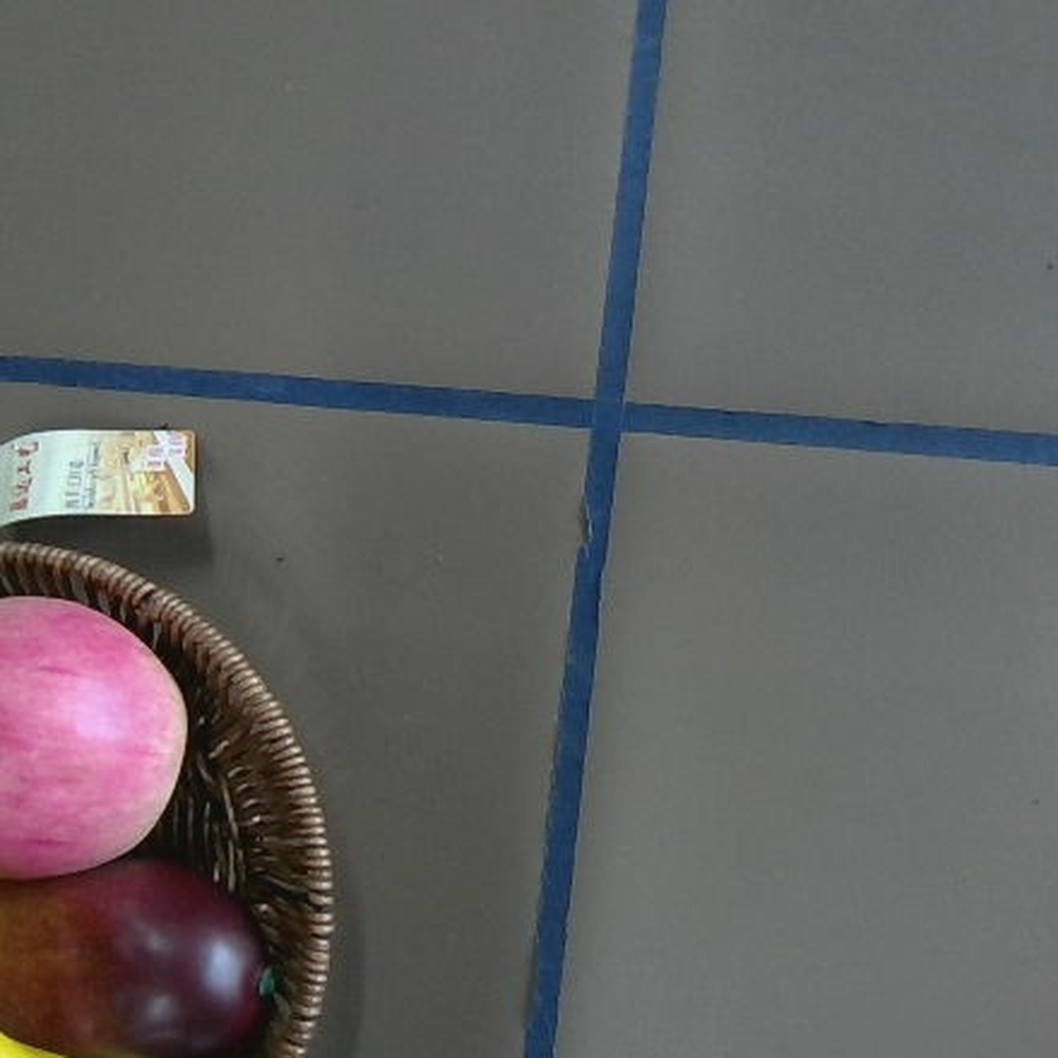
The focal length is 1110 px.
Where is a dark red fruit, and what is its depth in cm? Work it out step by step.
Location: (121, 960)
Opposite edges: (105, 864), (105, 1056)
Span in the image = 1056 − 864 = 192 px
Real span ≈ 5.5 cm
Distance = focal length × real span / span in the image = 1110 × 5.5 / 192 = 31.8 cm
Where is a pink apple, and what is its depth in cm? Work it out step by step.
Location: (66, 720)
Opposite edges: (58, 874), (72, 603)
Span in the image = √((72 − 58)² + (874 − 603)²) = 271 px
Real span ≈ 8.0 cm
Distance = focal length × real span / span in the image = 1110 × 8.0 / 271 = 32.8 cm
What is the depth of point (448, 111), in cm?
39.3
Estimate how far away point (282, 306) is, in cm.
39.7
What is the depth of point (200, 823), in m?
0.378
